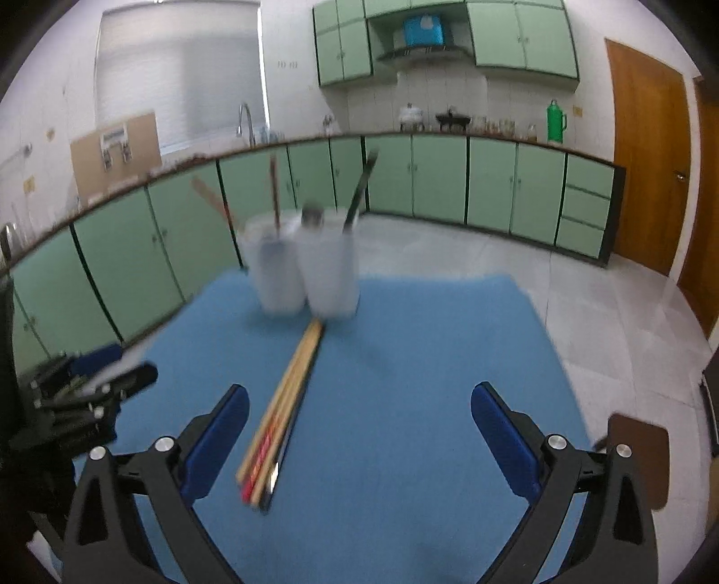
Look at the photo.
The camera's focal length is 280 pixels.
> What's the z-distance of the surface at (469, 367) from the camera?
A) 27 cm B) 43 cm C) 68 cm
A
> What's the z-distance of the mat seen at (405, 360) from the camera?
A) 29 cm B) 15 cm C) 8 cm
A
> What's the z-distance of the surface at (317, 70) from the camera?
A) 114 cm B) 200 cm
B
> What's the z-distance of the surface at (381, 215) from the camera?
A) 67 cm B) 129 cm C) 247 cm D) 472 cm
C
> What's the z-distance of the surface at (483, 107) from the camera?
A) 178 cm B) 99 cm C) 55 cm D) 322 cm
A
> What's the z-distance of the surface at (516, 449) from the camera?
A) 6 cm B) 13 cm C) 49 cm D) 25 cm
A
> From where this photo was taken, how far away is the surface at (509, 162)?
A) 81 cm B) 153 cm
B
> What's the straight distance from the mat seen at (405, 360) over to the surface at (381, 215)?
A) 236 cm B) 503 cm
A
